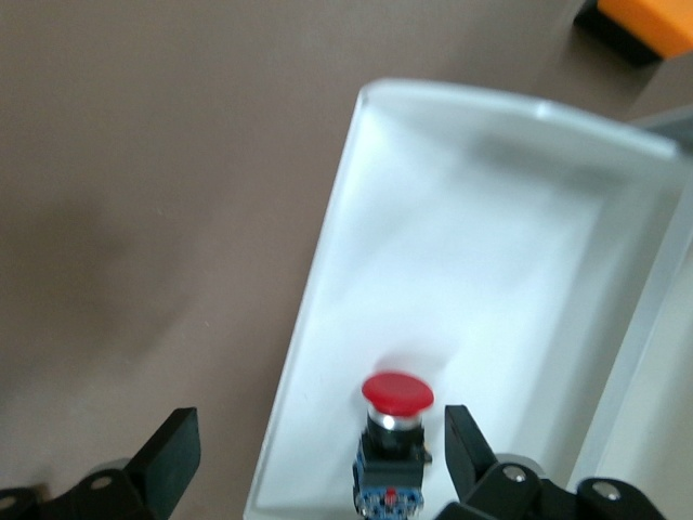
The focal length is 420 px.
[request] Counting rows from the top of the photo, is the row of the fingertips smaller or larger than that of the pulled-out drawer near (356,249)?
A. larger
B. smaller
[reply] A.
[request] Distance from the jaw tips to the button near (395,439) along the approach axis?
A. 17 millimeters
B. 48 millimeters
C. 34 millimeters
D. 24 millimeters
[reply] B.
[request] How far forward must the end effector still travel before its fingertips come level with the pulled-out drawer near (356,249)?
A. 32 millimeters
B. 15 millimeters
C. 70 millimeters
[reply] C.
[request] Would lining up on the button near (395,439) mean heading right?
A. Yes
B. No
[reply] A.
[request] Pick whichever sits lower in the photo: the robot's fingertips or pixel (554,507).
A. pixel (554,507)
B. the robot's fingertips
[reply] A.
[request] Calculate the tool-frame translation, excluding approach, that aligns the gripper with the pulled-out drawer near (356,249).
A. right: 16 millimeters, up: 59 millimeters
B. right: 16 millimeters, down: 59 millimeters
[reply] A.
